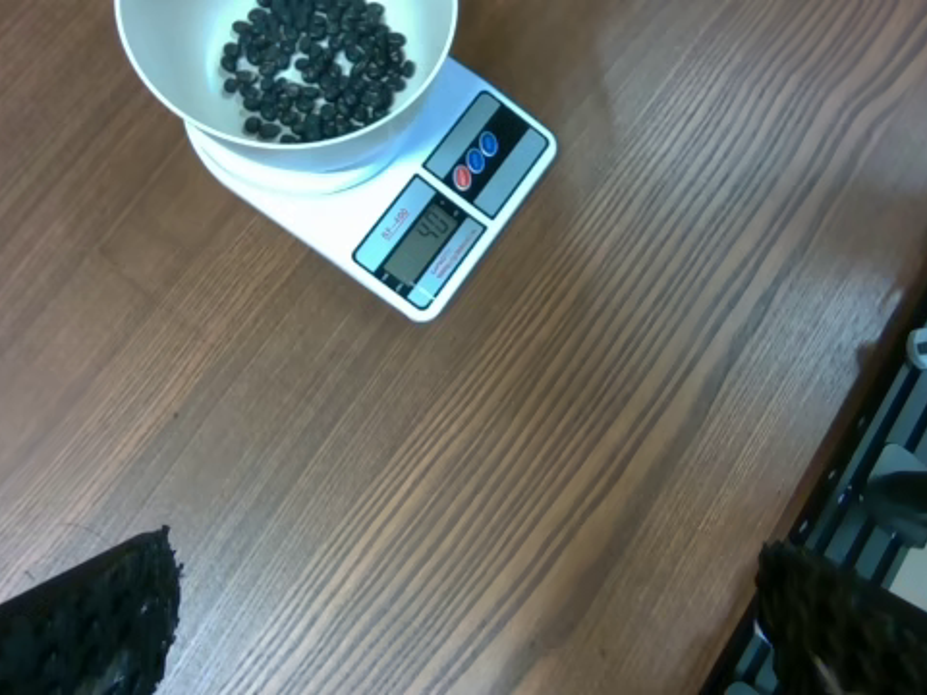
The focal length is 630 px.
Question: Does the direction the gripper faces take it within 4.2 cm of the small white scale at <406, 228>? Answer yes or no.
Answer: No.

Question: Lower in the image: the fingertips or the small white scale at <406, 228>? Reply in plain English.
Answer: The fingertips are lower in the image.

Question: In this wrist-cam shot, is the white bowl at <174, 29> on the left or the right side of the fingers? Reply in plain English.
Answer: Compared with the jaws, the white bowl at <174, 29> is off to the left.

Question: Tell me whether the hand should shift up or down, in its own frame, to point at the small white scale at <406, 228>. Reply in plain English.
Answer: To aim directly at the small white scale at <406, 228>, the end effector must shift, in its own frame, down.

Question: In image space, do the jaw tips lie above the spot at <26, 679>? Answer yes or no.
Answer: Yes.

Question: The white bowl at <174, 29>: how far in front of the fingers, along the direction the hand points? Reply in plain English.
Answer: The forward offset of the white bowl at <174, 29> from the gripper's fingertips along the tool axis is 30.7 cm.

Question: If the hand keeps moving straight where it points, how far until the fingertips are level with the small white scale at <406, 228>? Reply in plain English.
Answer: The fingertips would come level with the small white scale at <406, 228> after a forward move of 30.1 cm.

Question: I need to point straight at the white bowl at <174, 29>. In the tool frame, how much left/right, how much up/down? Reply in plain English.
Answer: The in-plane displacement from the gripper axis to the white bowl at <174, 29> amounts to 16.7 cm to the left and 8.0 cm up.

